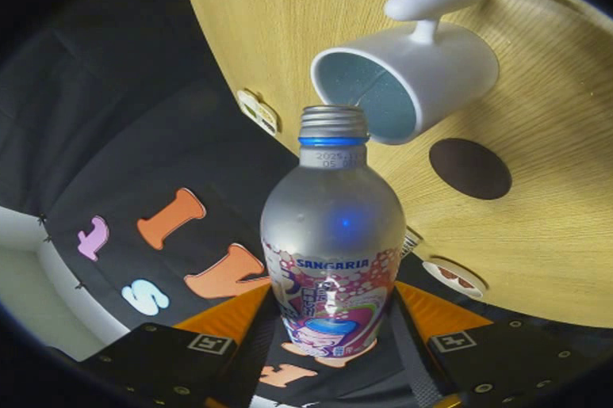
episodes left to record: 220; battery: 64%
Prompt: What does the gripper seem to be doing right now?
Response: It seems to be holding a bottle up to a cup, perhaps to pour from it.

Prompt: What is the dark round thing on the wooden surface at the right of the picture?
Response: A flat dark brown disc, likely a coaster.

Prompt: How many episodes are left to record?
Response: 220 episodes

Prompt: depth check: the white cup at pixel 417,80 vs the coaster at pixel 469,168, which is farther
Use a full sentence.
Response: From the camera's viewpoint, the farther of the white cup at pixel 417,80 and the coaster at pixel 469,168 is the coaster.

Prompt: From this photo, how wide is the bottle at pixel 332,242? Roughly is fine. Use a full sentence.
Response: The breadth of the bottle at pixel 332,242 is about 0.06 m.

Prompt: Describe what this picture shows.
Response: A gripper with orange and black fingers holds a silver Sangaria bottle near a white cup, with a wooden tabletop, a dark round disc and colorful letters on black cloth around them.

